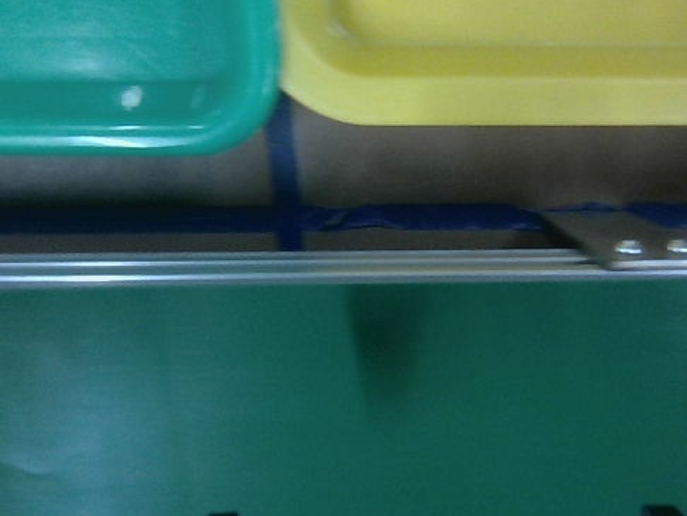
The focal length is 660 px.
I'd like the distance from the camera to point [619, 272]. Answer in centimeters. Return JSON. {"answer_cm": 18}
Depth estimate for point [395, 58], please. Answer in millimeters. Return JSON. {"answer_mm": 217}
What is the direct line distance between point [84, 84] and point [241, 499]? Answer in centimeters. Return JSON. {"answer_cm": 14}
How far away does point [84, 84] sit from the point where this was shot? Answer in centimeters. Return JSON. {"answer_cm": 23}
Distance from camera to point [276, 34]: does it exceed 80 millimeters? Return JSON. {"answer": true}
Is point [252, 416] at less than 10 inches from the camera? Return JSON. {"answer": true}
